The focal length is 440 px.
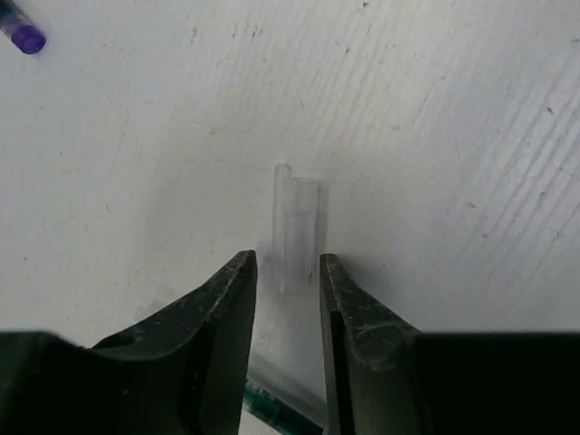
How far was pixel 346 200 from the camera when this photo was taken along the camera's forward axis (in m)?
0.145

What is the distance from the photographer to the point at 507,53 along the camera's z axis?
0.400ft

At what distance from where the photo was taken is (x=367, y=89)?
0.135 meters

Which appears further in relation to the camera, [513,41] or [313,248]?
[313,248]

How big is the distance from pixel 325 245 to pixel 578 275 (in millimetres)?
79

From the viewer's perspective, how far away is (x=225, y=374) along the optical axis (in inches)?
3.72

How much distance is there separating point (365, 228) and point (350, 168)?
0.021 meters

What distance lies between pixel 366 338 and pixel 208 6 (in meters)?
0.119

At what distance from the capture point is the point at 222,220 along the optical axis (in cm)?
15.9

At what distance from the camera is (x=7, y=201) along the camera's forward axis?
0.185 m

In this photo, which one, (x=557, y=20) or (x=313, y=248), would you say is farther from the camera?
(x=313, y=248)

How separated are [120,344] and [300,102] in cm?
9.5

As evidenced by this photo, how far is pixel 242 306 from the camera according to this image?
0.116 m

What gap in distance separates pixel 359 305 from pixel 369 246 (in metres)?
0.052

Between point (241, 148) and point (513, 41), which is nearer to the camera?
point (513, 41)

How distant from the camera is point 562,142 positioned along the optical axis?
123 mm

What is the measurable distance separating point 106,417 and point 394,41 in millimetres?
122

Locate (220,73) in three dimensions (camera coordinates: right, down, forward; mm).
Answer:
(-23, -48, 147)

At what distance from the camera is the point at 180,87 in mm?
152

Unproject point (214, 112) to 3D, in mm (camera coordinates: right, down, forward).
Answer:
(-26, -36, 151)

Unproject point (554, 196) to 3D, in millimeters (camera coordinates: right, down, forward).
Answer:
(79, -6, 127)
